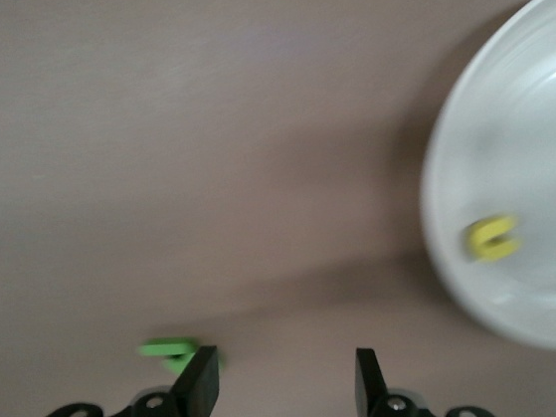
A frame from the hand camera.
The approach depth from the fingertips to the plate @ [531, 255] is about 67 mm.
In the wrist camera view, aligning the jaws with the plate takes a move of 141 mm to the right and 36 mm up.
